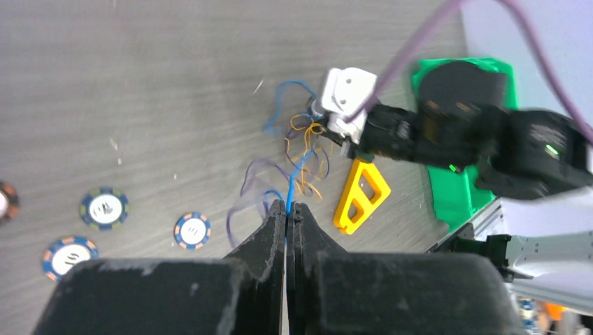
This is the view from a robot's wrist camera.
> How far is the spot at pixel (128, 74) from where the picture was taken? Answer in mm.
307 mm
> Need depth of the spot at pixel (127, 227) from the camera. Answer in mm.
301 mm
> Distance between the spot at pixel (553, 27) and the spot at pixel (133, 143) please
Answer in mm.
914 mm
> Please tell me the depth of the spot at pixel (443, 107) as seen from the camera. Answer in mm.
242 mm
> Camera-to-spot at pixel (553, 27) range? Answer in mm.
700 mm
> Distance from camera to the spot at pixel (246, 184) minus distance to the spot at pixel (133, 143): what is it? Answer in mm.
77 mm
> Compute the depth of the spot at pixel (417, 125) in camera coordinates. Answer in mm.
286 mm
> How far from the spot at pixel (246, 184) is the spot at pixel (443, 107)? Answer in mm.
240 mm
